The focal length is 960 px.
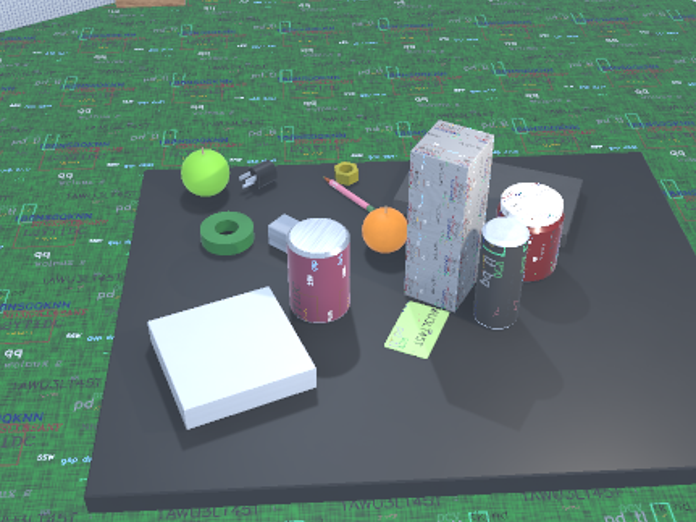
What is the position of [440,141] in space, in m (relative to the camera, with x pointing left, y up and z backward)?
(-0.103, 0.134, -1.076)

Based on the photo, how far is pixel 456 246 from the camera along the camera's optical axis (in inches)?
43.71

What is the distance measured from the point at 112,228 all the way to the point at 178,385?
5.837 feet

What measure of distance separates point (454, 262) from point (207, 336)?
29.9 centimetres

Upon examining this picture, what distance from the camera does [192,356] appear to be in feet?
3.521

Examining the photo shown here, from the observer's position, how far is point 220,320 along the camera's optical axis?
43.99 inches

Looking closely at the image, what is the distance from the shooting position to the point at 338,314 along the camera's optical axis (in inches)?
45.51

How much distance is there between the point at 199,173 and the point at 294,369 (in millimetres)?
381

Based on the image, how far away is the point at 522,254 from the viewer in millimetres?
1082

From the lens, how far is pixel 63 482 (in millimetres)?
2059

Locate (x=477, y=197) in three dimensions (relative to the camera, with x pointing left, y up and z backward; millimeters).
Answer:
(-148, 72, -1103)

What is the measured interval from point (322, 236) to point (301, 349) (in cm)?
13.4

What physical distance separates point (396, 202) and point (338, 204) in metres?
0.084

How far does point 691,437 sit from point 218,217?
64.9 centimetres

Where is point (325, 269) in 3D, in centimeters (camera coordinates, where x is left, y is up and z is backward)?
(2.6, -0.9, -110.1)

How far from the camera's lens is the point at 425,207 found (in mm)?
1099

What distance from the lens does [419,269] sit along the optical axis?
1.161 metres

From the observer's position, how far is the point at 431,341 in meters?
1.135
